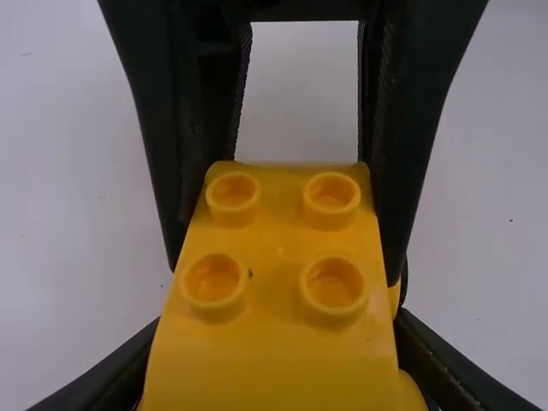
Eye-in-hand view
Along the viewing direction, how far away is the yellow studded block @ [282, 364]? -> 5.4 cm
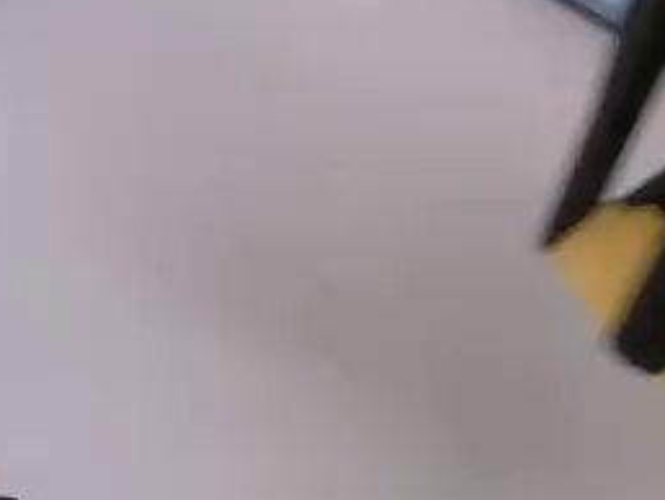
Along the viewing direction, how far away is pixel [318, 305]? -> 32.2 cm
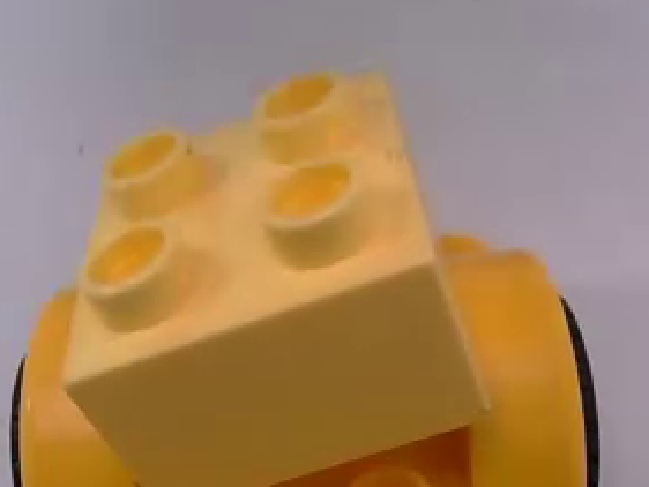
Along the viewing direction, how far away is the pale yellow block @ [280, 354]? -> 7.4 cm
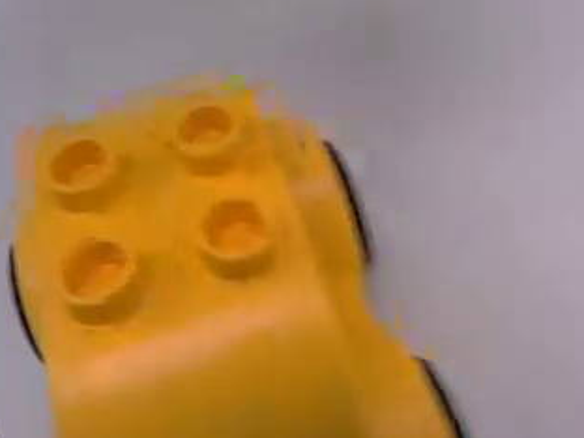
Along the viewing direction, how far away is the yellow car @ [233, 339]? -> 8.5 cm
